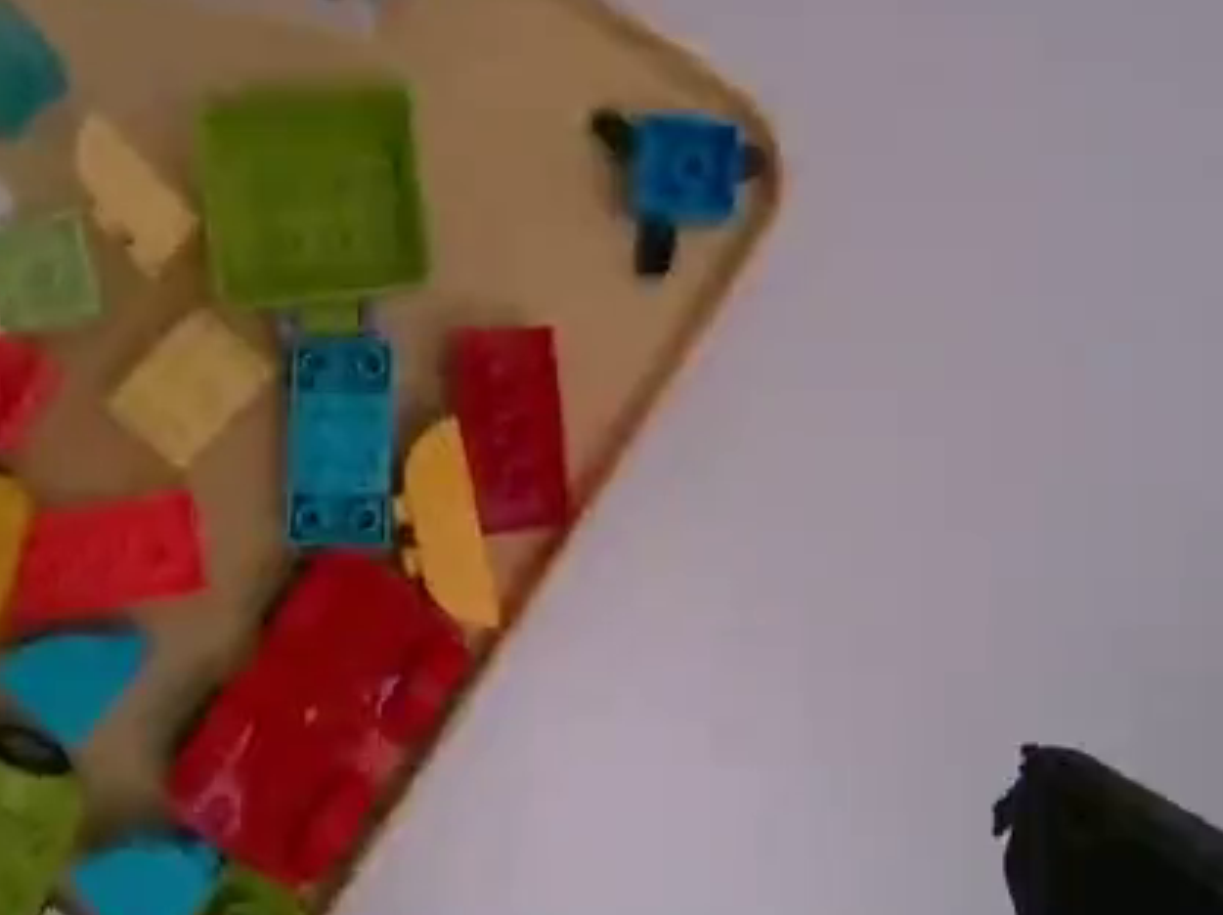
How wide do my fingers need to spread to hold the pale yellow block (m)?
0.044 m

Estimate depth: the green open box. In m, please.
0.350 m

